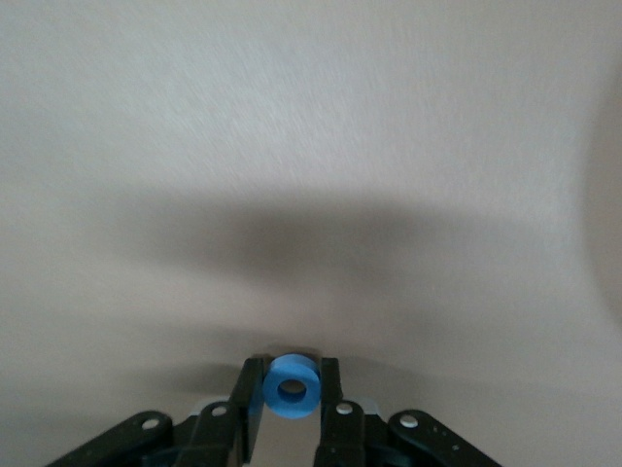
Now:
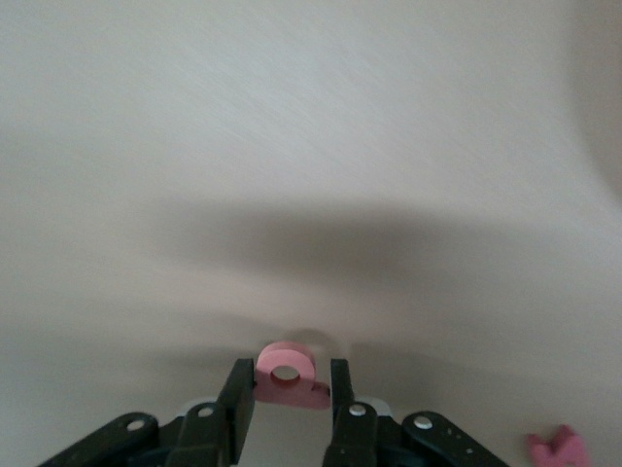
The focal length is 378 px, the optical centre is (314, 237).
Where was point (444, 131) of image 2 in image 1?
[459, 264]
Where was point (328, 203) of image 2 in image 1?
[335, 334]
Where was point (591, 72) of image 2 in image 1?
[605, 210]
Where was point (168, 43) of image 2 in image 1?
[165, 163]
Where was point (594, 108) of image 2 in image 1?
[607, 244]
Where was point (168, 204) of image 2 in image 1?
[160, 332]
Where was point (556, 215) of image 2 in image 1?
[566, 346]
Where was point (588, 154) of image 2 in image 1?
[600, 288]
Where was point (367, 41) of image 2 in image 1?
[384, 170]
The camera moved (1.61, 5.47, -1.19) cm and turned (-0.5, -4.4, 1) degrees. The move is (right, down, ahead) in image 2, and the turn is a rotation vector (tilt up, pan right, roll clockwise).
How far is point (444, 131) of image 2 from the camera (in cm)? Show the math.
In image 1: (459, 264)
Lens distortion: small
Without the rotation = (459, 264) rotated by (0.5, 4.4, -1) degrees = (494, 259)
Disparity in y = 259 - 131 = 128 px
Pixels from centre = 259 - 237 = 22 px
Depth = (focal length × move down - pixels from centre × move ahead) / disparity = (378 × 5.47 - 22 × (-1.19)) / 128 = (2067.66 - (-26.18)) / 128 = 2093.84 / 128 = 16.4 cm
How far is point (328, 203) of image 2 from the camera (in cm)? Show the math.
In image 1: (335, 334)
Lens distortion: small
Without the rotation = (335, 334) rotated by (0.5, 4.4, -1) degrees = (366, 331)
Disparity in y = 331 - 203 = 128 px
Pixels from centre = 331 - 237 = 94 px
Depth = (focal length × move down - pixels from centre × move ahead) / disparity = (378 × 5.47 - 94 × (-1.19)) / 128 = (2067.66 - (-111.86)) / 128 = 2179.52 / 128 = 17.0 cm
